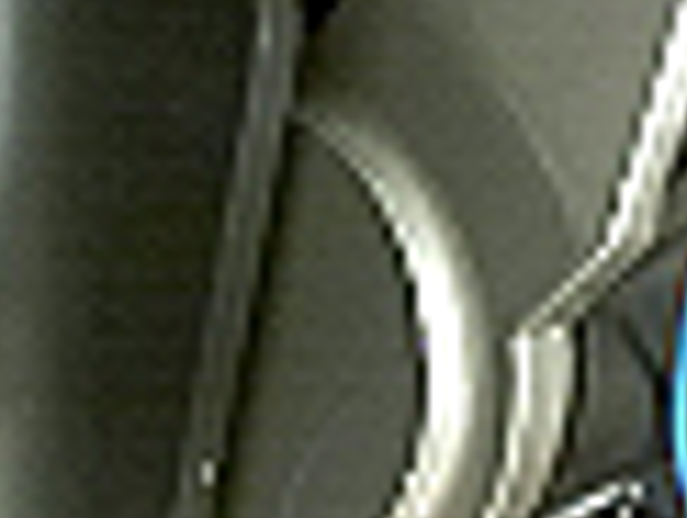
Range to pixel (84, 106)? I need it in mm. Roughly 200 mm.
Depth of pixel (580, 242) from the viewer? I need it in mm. Roughly 178 mm.
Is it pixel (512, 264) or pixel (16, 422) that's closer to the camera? Pixel (512, 264).
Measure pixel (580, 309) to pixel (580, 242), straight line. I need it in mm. Roughly 16 mm.
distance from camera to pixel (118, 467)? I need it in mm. Roughly 217 mm.
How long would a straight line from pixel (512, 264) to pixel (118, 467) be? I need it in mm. Roughly 97 mm.
